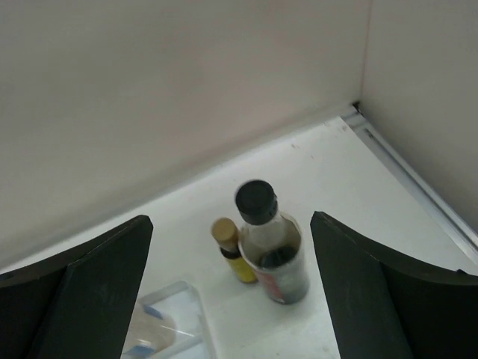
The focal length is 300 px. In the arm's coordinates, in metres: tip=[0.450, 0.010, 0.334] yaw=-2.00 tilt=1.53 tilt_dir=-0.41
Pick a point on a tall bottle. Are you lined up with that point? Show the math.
Tall bottle: at (271, 248)
Where the gripper would land if it went straight down: (296, 333)
Gap right in the picture: about 0.001 m
Gap up in the picture: about 0.042 m
Picture right, in the arm's axes = (cos(yaw), sin(yaw)) = (cos(-2.00), sin(-2.00)) = (-0.416, -0.909)
Picture up, in the arm's axes = (-sin(yaw), cos(yaw)) = (0.909, -0.416)
Move = gap right * picture right + gap up * picture up = 0.001 * (-0.416, -0.909) + 0.042 * (0.909, -0.416) = (0.038, -0.018) m
New position = tip + move = (0.450, 0.010) + (0.038, -0.018) = (0.488, -0.008) m
Length of the move = sqrt(0.038^2 + (-0.018)^2) = 0.042 m
Lined up (within 0.02 m)? 0.042 >= 0.02, so no
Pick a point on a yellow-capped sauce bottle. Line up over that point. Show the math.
Yellow-capped sauce bottle: at (225, 231)
Where the gripper would land if it went straight down: (296, 333)
Gap right in the picture: about -0.053 m
Gap up in the picture: about 0.079 m
Picture right, in the arm's axes = (cos(yaw), sin(yaw)) = (cos(-2.00), sin(-2.00)) = (-0.416, -0.909)
Picture up, in the arm's axes = (-sin(yaw), cos(yaw)) = (0.909, -0.416)
Move = gap right * picture right + gap up * picture up = -0.053 * (-0.416, -0.909) + 0.079 * (0.909, -0.416) = (0.094, 0.015) m
New position = tip + move = (0.450, 0.010) + (0.094, 0.015) = (0.544, 0.025) m
Length of the move = sqrt(0.094^2 + 0.015^2) = 0.095 m
Lined up before the move (within 0.02 m)? 0.095 >= 0.02, so no
